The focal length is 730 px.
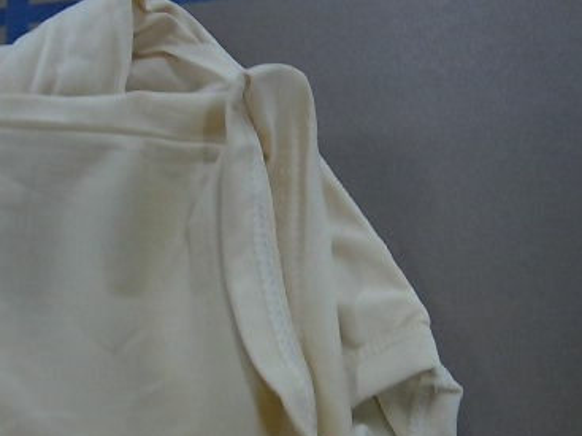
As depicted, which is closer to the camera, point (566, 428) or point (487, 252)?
point (566, 428)

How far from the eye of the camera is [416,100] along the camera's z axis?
0.994ft

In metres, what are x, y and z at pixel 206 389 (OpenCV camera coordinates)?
(-0.029, 0.059, 0.251)

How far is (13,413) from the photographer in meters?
0.24

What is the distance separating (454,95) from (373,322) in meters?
0.10

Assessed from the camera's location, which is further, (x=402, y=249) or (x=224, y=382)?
(x=402, y=249)

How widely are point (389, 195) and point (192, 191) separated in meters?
0.08

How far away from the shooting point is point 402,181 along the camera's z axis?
0.29 m

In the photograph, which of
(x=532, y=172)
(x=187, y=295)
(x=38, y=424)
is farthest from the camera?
(x=532, y=172)

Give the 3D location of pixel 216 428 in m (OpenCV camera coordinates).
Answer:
(-0.025, 0.071, 0.246)

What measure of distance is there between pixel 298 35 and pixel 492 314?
14.2cm

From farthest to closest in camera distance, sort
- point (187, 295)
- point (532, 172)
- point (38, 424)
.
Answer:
point (532, 172) > point (187, 295) > point (38, 424)

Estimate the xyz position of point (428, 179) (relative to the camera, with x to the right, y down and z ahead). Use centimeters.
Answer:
(5.5, -1.5, 29.0)

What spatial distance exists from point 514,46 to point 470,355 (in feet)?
0.44

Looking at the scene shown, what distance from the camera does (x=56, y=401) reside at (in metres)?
0.25

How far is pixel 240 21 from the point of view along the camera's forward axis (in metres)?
0.32

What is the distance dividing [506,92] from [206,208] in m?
0.13

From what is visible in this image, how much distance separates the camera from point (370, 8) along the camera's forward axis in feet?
1.05

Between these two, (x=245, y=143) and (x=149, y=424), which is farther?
(x=245, y=143)

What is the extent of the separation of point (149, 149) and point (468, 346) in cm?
14.0

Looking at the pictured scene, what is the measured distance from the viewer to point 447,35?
313 mm

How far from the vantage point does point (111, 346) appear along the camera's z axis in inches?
10.07

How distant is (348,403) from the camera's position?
25.1 centimetres
